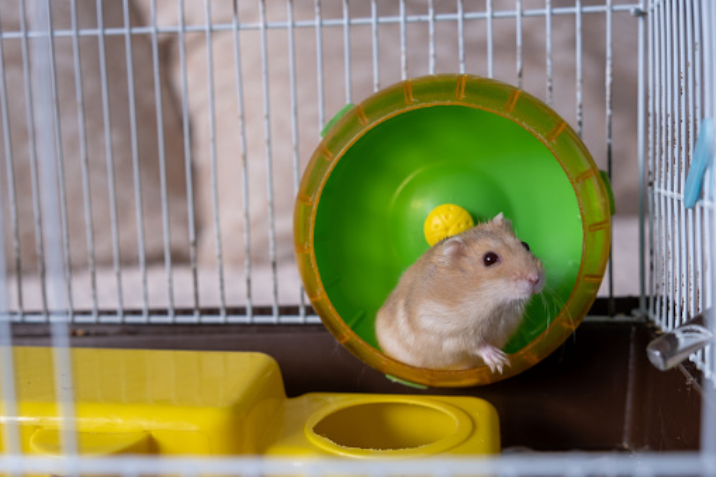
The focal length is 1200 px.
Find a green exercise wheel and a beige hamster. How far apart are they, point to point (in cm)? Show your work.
Green exercise wheel: pixel (432, 173), depth ≈ 56.9 cm
Beige hamster: pixel (462, 300), depth ≈ 51.8 cm
Gap in the image plane ≈ 5.8 cm
Depth gap = 56.9 − 51.8 = 5.1 cm
Straight-line distance = √(gap in the image plane² + depth gap²) = √(5.8² + 5.1²) = 7.7 cm
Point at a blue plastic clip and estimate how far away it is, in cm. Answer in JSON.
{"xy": [699, 163], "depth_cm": 44.6}
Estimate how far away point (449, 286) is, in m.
0.520
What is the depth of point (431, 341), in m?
0.526
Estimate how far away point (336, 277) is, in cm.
55.6
